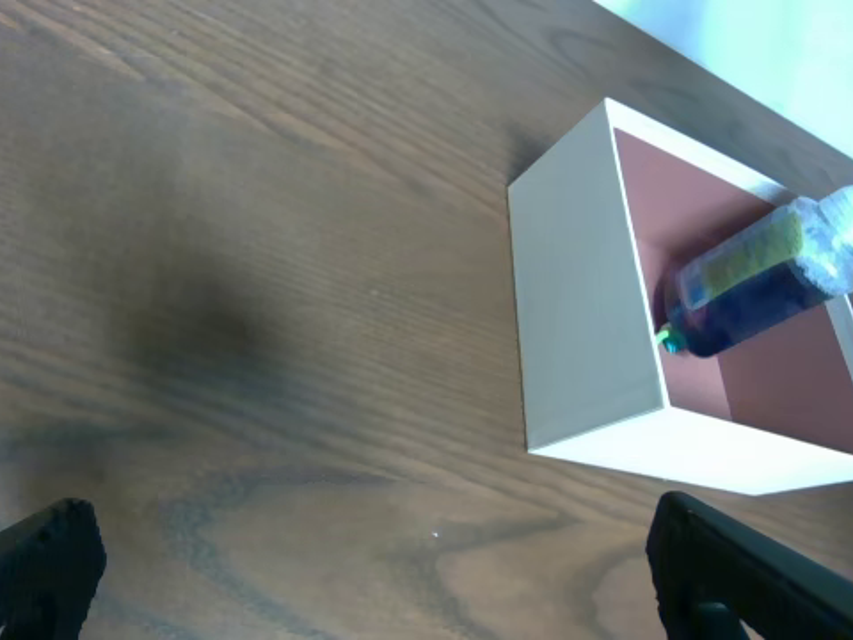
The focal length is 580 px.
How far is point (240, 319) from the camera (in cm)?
27.8
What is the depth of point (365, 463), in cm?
27.7
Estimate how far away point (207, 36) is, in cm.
34.1
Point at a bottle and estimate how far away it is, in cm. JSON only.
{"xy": [786, 265], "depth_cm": 35.0}
